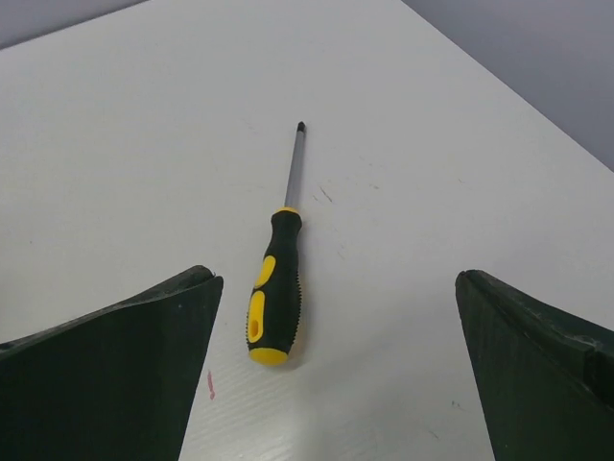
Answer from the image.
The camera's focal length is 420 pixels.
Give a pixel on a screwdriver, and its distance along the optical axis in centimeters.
<276, 288>, 23.7 cm

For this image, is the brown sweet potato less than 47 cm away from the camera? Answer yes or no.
I can't find the brown sweet potato in this picture.

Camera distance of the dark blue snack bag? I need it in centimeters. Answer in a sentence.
No dark blue snack bag in view, so I can't say.

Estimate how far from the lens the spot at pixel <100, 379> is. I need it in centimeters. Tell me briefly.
About 8.2 cm from the camera.

